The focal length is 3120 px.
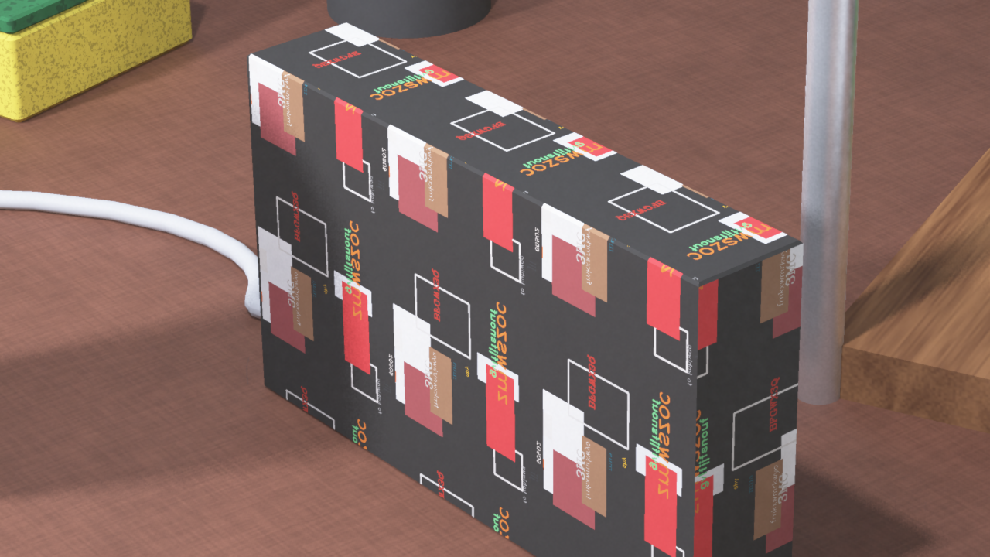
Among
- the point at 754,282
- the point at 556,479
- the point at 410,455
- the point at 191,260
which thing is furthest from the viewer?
the point at 191,260

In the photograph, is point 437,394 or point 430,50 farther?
point 430,50

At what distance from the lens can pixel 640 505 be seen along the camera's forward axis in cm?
76.6

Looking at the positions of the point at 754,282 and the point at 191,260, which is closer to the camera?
the point at 754,282

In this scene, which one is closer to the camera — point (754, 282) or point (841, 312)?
point (754, 282)

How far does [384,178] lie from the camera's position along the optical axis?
809 mm

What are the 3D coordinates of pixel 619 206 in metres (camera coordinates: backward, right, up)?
(-0.757, 0.030, 0.017)

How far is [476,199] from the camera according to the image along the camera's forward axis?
2.558 ft

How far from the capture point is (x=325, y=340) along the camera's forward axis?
2.811 ft

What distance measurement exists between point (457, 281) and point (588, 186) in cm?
5.0

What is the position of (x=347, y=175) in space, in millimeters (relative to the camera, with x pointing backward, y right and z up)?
(-822, -39, 27)

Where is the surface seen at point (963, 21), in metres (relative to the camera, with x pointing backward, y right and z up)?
(-1.121, 0.168, 0.092)

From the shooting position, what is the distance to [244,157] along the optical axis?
3.371 feet

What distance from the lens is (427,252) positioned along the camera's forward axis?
80.4cm

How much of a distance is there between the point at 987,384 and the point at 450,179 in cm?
17.1

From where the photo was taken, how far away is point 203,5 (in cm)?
114.3

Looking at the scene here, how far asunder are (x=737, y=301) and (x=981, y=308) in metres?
0.180

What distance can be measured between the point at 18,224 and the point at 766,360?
0.324m

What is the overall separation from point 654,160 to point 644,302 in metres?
0.286

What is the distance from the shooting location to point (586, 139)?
79.1cm

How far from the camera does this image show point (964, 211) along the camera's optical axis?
0.947 metres

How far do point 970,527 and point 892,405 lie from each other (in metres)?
0.063

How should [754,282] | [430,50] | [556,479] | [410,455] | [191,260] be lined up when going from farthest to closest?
[430,50], [191,260], [410,455], [556,479], [754,282]
